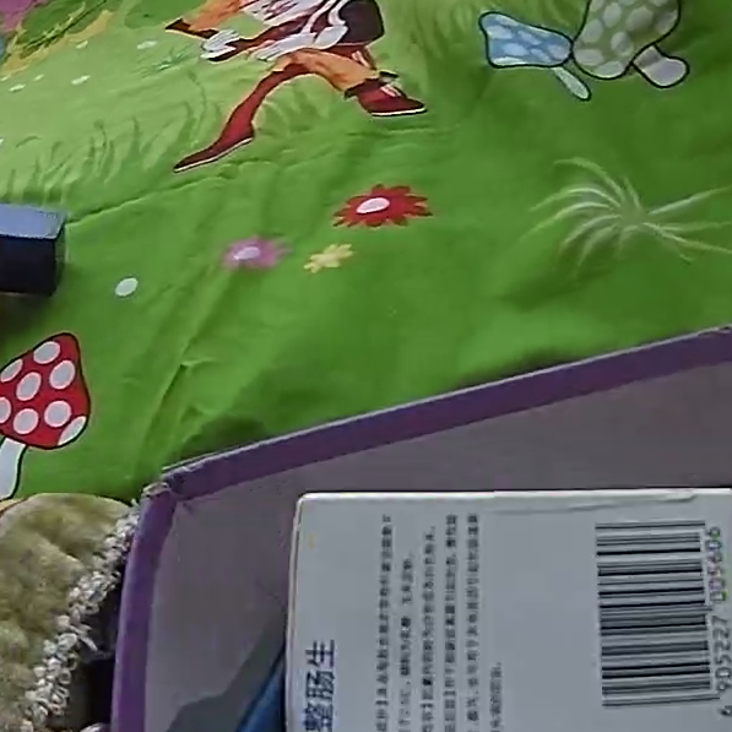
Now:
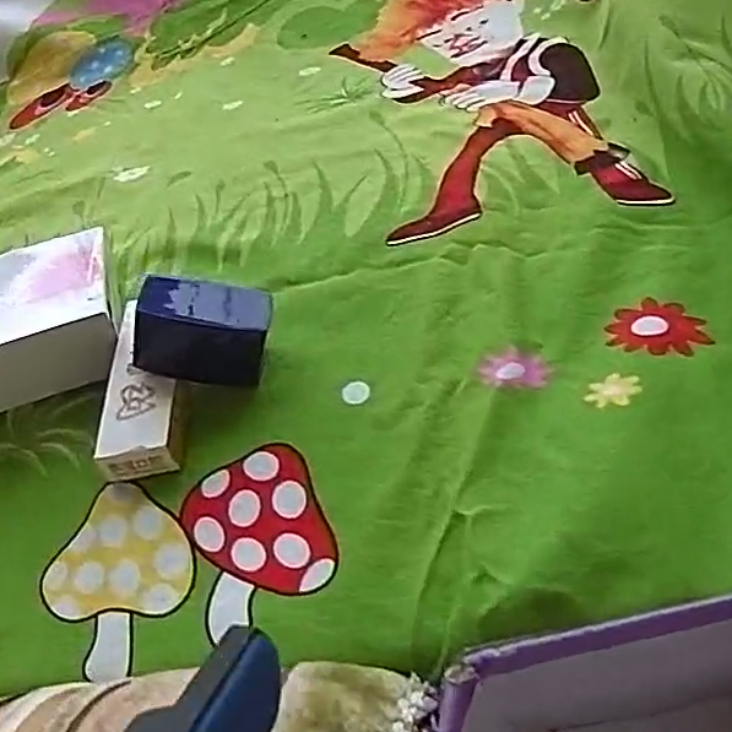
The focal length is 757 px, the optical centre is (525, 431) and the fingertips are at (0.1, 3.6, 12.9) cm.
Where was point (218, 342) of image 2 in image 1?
[14, 251]
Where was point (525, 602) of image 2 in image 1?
[221, 429]
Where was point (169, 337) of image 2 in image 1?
out of view
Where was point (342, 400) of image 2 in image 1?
[116, 294]
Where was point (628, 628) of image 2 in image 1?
[298, 440]
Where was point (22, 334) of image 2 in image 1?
out of view
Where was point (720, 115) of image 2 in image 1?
[464, 29]
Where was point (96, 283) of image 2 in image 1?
out of view
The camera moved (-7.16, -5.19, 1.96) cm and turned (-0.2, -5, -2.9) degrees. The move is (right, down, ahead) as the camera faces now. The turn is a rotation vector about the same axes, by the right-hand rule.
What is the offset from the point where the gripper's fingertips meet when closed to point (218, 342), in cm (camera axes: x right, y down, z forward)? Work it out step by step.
Same point in image 1: (14, 251)
Lens distortion: too large to triangulate
Estimated depth ≈ 24.4 cm
Right of the camera ≈ -10.6 cm
Down from the camera ≈ -3.1 cm
Offset = (right, down, depth) - fingertips = (-10.6, -3.1, 24.4) - (0.1, 3.6, 12.9) = (-10.7, -6.7, 11.5) cm
Between the fingers? no
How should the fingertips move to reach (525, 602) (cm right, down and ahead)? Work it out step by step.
Same point in image 1: (221, 429)
Lens distortion: too large to triangulate
Estimated depth ≈ 20.1 cm
Right of the camera = (x - centre x) · depth / focal length = (525 - 525) · 20.1 / 757 = 0.0 cm
Down from the camera = (y - centre y) · depth / focal length = (602 - 431) · 20.1 / 757 = 4.5 cm
Offset = (right, down, depth) - fingertips = (0.0, 4.5, 20.1) - (0.1, 3.6, 12.9) = (-0.1, 0.9, 7.2) cm
Between the fingers? no
